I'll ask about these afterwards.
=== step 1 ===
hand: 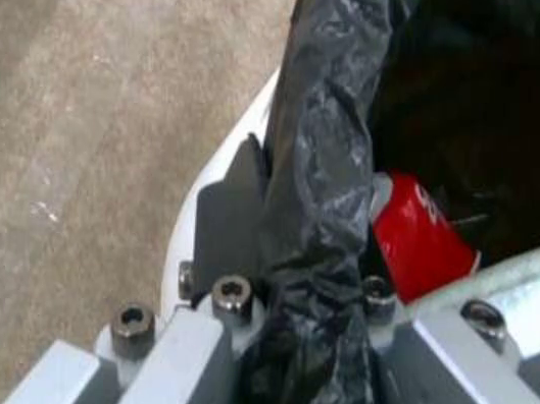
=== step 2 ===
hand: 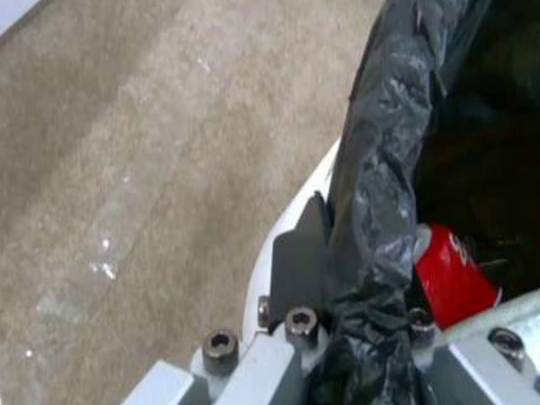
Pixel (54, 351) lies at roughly 0.411 metres from the camera.
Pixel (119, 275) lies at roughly 0.460 metres from the camera.
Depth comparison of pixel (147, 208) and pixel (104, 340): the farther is pixel (147, 208).
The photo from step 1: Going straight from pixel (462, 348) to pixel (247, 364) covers 0.036 metres.
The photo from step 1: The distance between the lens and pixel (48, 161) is 0.474 metres.
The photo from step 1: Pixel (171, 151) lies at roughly 0.527 metres from the camera.
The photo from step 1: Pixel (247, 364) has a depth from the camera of 0.092 metres.
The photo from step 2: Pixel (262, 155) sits 0.584 metres from the camera.
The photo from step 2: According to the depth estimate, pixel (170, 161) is 0.538 metres from the camera.
